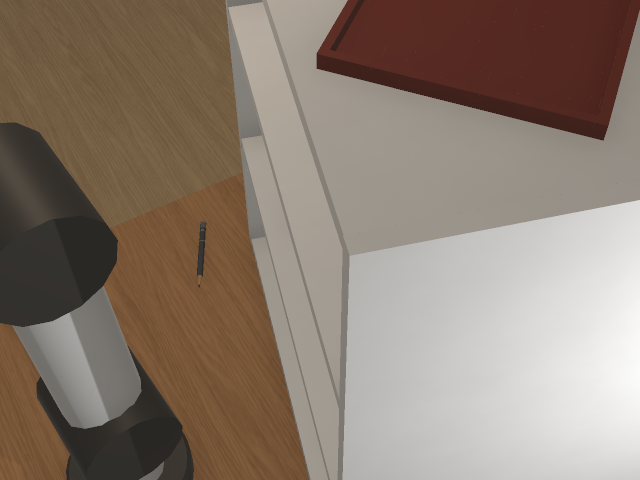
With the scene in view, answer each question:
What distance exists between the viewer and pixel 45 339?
0.75 meters

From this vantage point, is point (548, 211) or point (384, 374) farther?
point (384, 374)

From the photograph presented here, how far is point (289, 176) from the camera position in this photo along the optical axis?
80.5cm

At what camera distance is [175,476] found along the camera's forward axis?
39.93 inches

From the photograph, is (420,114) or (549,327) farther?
(549,327)

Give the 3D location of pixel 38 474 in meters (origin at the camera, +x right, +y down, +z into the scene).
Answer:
(-0.318, 0.265, 1.054)

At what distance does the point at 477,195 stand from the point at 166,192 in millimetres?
1676

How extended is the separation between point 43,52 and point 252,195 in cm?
150.3

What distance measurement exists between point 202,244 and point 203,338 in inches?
5.71

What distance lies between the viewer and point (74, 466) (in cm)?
102.2

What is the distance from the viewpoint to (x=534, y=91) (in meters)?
0.59

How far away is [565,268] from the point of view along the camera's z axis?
0.57m

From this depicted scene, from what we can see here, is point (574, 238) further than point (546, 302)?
No

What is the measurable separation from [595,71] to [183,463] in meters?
0.64

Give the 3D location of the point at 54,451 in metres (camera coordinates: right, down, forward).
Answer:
(-0.305, 0.243, 1.072)

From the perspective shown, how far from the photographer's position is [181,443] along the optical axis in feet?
3.41

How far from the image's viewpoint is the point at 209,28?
8.279ft
